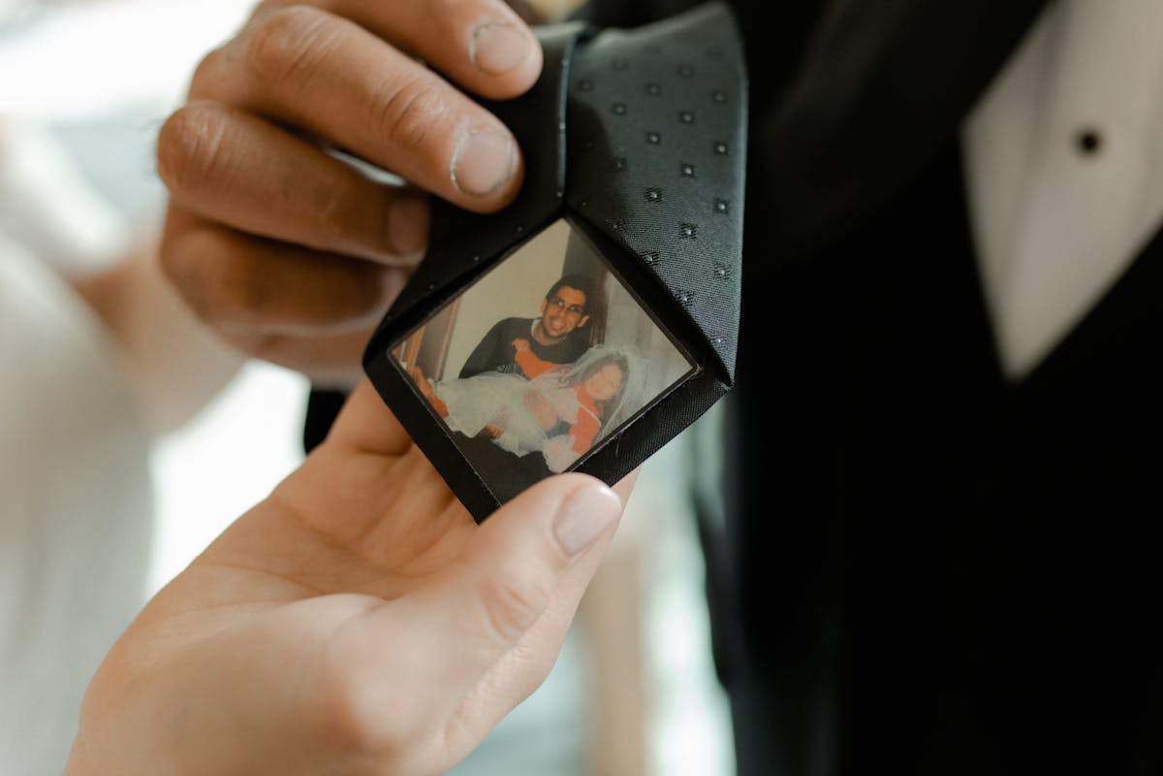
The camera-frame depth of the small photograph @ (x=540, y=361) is 25.4 cm.
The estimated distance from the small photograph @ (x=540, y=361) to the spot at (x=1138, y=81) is 15.3 cm.
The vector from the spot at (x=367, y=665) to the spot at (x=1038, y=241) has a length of 19.9 cm.
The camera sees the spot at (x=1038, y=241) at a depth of 31.0 cm.
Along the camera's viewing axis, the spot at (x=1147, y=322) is 27.6 cm out.
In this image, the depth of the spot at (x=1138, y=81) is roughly 28.9 cm.
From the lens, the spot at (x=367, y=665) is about 20.1 cm away.
